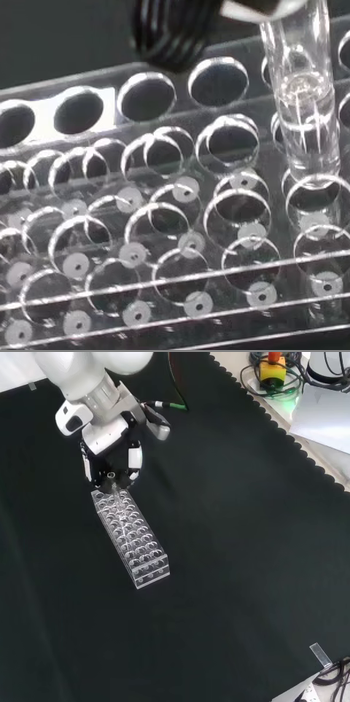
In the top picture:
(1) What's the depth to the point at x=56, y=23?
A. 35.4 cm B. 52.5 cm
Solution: A.
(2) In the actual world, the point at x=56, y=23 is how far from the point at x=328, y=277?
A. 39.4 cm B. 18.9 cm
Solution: B.
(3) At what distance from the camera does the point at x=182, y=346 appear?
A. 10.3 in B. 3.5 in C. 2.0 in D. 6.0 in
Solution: A.
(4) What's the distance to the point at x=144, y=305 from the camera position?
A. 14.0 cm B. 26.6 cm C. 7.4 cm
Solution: B.
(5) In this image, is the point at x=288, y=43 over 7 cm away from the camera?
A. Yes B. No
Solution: A.
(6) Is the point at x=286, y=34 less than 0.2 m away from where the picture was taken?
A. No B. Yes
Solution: B.
